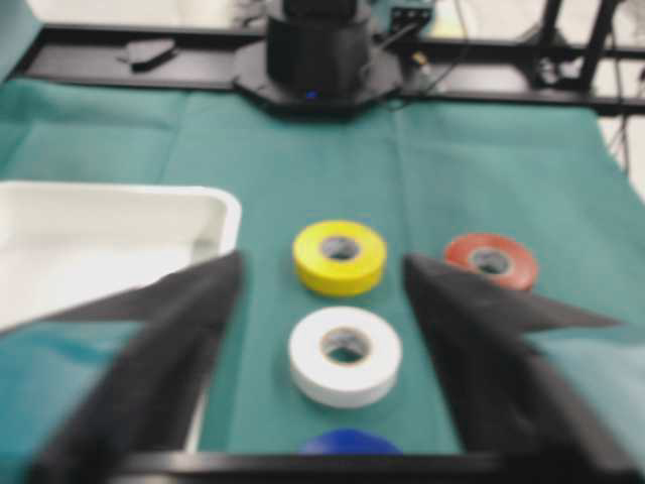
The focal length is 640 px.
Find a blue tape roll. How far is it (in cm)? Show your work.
Position in the image: (346, 441)
Endpoints: (307, 441), (389, 441)
Span in the image = 389 - 307 = 82 px
Physical span ≈ 4.9 cm
Depth = focal length × physical span / span in the image = 640 × 4.9 / 82 = 38.2 cm
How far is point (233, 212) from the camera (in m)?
0.511
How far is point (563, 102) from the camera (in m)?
0.792
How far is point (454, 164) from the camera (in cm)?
67.6
